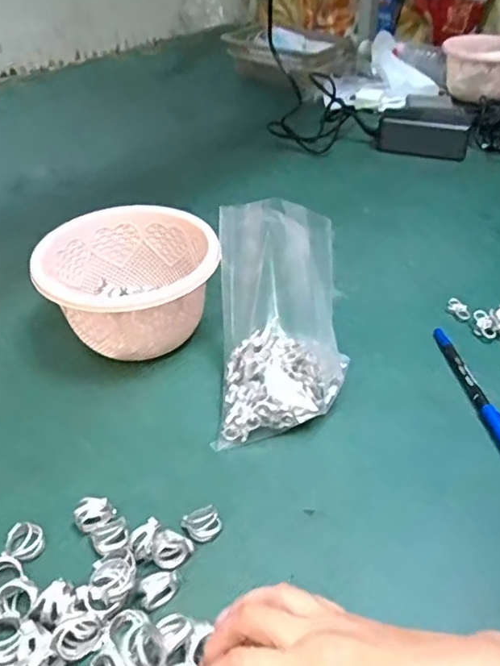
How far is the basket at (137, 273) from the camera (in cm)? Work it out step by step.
Edges: (29, 262), (220, 262)
Physical span: about 16.9 cm
Span in the image = 220 - 29 = 191 px
Focal length: about 560 px
Depth = focal length * physical span / span in the image = 560 * 16.9 / 191 = 49.5 cm
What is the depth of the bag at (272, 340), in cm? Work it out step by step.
Edges: (278, 198), (272, 436)
Physical span: about 18.1 cm
Span in the image = sqrt((278 - 272)^2 + (436 - 198)^2) = 238 px
Depth = focal length * physical span / span in the image = 560 * 18.1 / 238 = 42.6 cm
